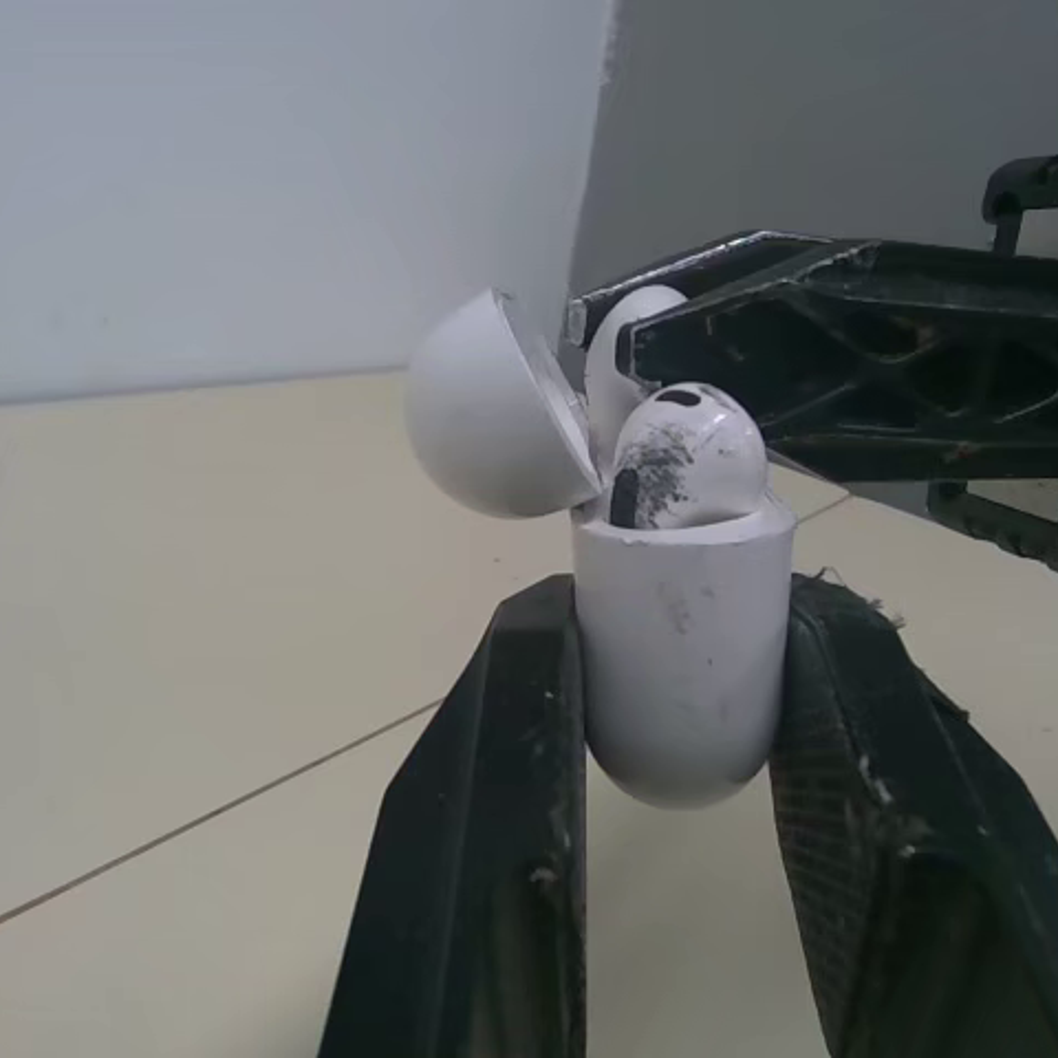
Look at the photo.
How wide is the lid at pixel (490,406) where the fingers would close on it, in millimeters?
15 millimeters
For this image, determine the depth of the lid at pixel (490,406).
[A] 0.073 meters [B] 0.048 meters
A
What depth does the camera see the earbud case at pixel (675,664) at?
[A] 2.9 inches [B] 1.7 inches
A
